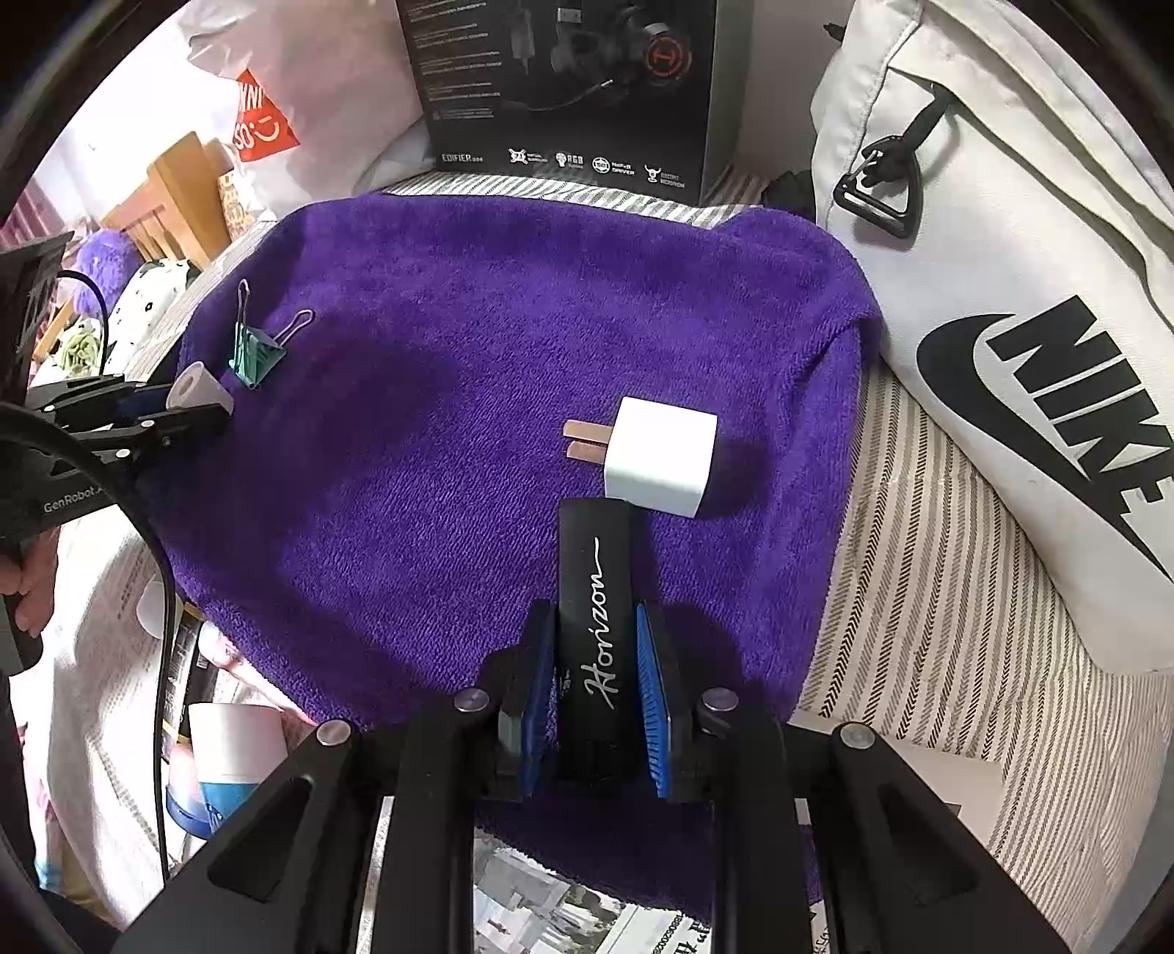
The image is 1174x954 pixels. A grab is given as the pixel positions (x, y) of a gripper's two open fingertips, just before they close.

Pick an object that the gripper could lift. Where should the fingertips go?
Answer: [[577, 462], [733, 493]]

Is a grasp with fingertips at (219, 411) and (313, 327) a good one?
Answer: No

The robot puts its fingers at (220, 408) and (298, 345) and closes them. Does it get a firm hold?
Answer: No

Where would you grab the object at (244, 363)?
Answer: [[228, 342], [294, 353]]

